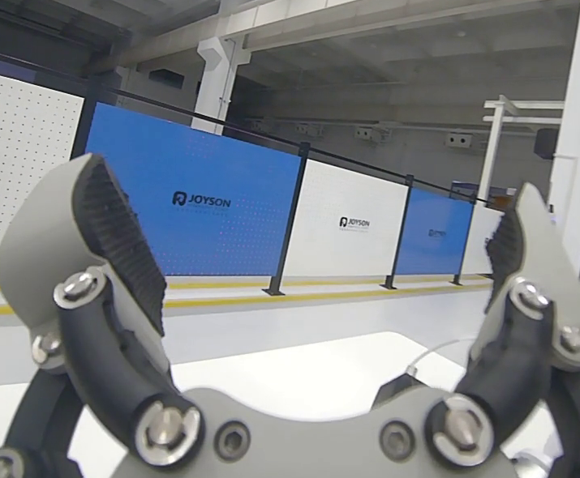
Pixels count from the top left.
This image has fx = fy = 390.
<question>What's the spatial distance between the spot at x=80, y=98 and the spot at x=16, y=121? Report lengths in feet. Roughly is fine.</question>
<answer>From the spot at x=80, y=98 to the spot at x=16, y=121 it is 1 ft.</answer>
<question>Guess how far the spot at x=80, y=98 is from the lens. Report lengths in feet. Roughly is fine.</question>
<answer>The range from the camera to the spot at x=80, y=98 is 6 ft.</answer>
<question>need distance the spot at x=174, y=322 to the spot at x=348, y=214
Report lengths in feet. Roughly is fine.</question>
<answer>The straight-line distance between the spot at x=174, y=322 and the spot at x=348, y=214 is 6 ft.</answer>
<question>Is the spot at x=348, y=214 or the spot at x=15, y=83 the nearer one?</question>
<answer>Between the spot at x=348, y=214 and the spot at x=15, y=83, the one more in the foreground is the spot at x=15, y=83.</answer>
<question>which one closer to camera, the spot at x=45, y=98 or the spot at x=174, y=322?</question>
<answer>Of the spot at x=45, y=98 and the spot at x=174, y=322, the camera is closer to the spot at x=45, y=98.</answer>
